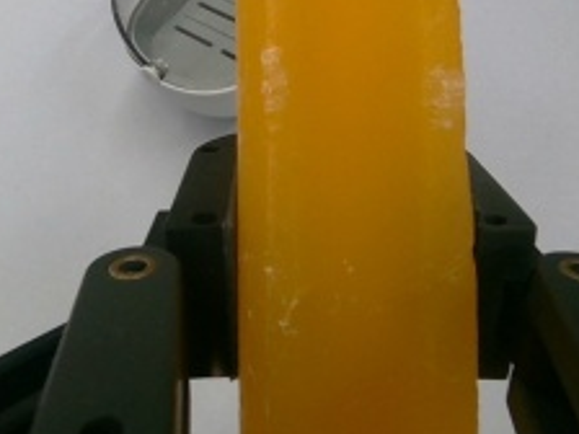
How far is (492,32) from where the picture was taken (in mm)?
284

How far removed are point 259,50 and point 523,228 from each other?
4.6 centimetres

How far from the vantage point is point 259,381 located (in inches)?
3.01

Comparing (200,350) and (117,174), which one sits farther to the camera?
(117,174)

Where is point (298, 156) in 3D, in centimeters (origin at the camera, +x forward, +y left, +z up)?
(7.8, -0.1, 0.8)

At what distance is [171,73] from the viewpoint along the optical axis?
0.23 metres

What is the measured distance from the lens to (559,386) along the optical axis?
7.2 cm

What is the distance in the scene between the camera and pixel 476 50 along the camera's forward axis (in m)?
0.28

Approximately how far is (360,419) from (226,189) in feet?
0.13

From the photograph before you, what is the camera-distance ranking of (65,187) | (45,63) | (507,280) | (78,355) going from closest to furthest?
(78,355)
(507,280)
(65,187)
(45,63)

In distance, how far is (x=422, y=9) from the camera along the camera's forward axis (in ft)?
0.26

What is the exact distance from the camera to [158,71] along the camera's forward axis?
0.23m

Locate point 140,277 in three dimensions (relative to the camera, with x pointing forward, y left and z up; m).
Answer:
(0.074, 0.020, -0.008)

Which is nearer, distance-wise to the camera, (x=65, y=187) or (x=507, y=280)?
(x=507, y=280)

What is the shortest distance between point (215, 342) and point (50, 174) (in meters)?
0.22

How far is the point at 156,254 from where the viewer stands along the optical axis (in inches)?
3.12
